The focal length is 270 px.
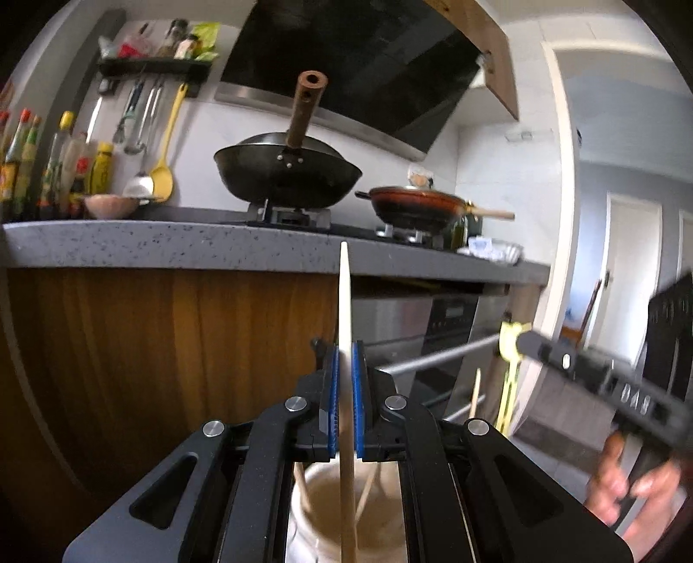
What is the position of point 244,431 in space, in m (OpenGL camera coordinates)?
(-0.032, -0.046, -0.071)

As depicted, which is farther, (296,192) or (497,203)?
(497,203)

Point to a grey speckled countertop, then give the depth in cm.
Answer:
(173, 249), 21.0 cm

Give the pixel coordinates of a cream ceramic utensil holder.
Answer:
(322, 502)

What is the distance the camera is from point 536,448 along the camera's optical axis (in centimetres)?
89.2

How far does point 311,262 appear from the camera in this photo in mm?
295

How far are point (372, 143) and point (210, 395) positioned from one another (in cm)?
101.7

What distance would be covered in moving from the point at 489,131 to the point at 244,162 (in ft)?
4.22

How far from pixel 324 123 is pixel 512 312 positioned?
0.92m

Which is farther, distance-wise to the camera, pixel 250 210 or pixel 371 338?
pixel 250 210

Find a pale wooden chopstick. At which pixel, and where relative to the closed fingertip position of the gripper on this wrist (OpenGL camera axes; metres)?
(344,312), offset (-0.001, 0.021, -0.009)

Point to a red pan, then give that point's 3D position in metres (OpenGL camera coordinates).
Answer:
[416,204], at (0.197, 0.231, -0.711)

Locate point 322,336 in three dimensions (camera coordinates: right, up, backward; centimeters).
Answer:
(-3.3, -7.0, -36.2)

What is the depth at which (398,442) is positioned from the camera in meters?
0.07

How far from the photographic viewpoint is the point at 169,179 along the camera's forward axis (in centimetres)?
60.5

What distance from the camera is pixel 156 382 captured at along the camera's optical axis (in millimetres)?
243

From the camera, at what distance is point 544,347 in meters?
0.13

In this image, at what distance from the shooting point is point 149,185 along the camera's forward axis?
564mm

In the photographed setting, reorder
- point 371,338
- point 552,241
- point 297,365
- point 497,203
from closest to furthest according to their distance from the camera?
point 297,365
point 371,338
point 552,241
point 497,203

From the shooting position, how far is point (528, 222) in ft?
3.24

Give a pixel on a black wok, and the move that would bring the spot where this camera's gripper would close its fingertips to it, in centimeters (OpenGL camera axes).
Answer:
[286,173], offset (-11.3, 24.7, -33.3)

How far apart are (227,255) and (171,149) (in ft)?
2.17
